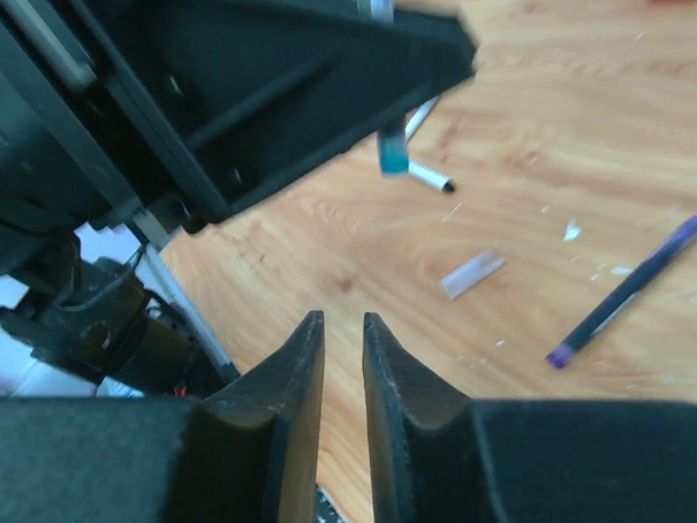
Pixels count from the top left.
true distance the spot at (x=502, y=361) to the spot at (x=540, y=388) (cm):
3
more distant of the spot at (x=502, y=361) / the spot at (x=50, y=145):
spot at (x=502, y=361)
sensor-to-spot at (x=57, y=12) distance (cm):
11
measured depth of the spot at (x=616, y=148) (cm):
30
farther object (the spot at (x=540, y=388) | the spot at (x=131, y=271)):
spot at (x=131, y=271)
